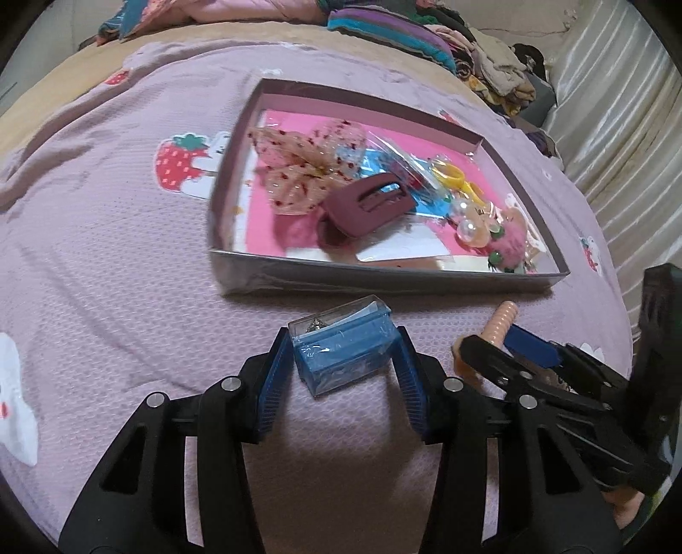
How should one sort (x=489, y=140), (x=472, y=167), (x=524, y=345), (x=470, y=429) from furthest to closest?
(x=489, y=140) → (x=472, y=167) → (x=524, y=345) → (x=470, y=429)

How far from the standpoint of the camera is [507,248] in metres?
0.190

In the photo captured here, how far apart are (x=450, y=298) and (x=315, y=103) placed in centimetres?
24.0

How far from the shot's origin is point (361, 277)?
12.8 centimetres

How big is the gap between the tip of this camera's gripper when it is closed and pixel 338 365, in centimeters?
3.4

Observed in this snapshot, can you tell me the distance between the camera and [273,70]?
0.962 feet

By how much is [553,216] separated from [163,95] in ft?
1.881

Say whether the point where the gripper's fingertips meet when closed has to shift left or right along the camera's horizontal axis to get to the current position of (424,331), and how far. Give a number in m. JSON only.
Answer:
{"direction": "right", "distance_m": 0.052}

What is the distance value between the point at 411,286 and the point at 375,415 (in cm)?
7.4

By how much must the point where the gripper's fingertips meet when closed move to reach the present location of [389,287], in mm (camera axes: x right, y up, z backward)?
(27, 26, -11)

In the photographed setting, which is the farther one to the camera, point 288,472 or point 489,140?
point 489,140

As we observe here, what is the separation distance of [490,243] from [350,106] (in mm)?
208

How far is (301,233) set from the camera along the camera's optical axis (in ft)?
0.532

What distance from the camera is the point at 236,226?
0.153 meters

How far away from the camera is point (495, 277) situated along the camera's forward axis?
14.9 centimetres

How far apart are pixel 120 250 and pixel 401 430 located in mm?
198

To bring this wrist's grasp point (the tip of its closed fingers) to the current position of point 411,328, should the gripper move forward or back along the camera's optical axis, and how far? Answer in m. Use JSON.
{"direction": "forward", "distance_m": 0.023}

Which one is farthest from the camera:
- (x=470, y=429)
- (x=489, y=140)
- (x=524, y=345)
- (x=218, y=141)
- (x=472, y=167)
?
(x=489, y=140)

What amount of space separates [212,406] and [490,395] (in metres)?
0.169

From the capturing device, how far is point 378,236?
164 millimetres

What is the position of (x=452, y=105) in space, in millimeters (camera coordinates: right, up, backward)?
(238, 356, -441)

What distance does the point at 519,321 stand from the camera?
18.6 cm

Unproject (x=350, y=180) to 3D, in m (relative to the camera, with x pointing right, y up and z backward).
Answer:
(0.007, 0.061, -0.168)

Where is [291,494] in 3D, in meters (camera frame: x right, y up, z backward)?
(-0.024, -0.106, -0.090)

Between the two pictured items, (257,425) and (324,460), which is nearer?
(257,425)

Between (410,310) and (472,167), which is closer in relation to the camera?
(410,310)

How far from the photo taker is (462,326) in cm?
16.5
